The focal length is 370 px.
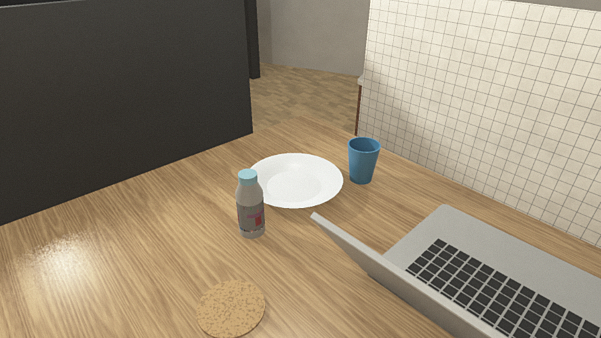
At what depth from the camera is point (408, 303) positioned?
51.1 cm

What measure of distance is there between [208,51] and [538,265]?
96.8 centimetres

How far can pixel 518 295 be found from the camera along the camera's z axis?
20.19 inches

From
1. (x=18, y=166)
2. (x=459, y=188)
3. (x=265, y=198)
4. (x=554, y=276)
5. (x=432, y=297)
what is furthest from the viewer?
(x=18, y=166)

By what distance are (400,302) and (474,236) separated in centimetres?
19.3

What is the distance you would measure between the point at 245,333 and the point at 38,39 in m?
0.787

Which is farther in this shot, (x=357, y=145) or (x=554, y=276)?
(x=357, y=145)

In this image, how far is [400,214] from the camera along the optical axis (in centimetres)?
67.8

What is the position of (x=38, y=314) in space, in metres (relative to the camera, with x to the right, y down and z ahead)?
(-0.353, 0.197, 0.497)

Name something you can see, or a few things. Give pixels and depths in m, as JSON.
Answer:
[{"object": "cup", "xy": [362, 159], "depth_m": 0.718}, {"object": "coaster", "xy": [231, 309], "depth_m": 0.501}, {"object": "bottle", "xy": [249, 204], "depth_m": 0.584}, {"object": "plate", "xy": [297, 180], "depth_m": 0.764}]

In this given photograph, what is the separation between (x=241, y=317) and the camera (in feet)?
1.610

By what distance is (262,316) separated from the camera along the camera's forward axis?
19.45 inches

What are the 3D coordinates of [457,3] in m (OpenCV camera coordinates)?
(0.377, -0.398, 0.884)

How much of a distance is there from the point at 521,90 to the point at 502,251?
1.469ft

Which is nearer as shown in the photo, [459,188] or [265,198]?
[265,198]

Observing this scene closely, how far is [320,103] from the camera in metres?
2.890

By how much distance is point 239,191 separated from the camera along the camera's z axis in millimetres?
581

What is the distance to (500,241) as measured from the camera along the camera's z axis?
605 millimetres
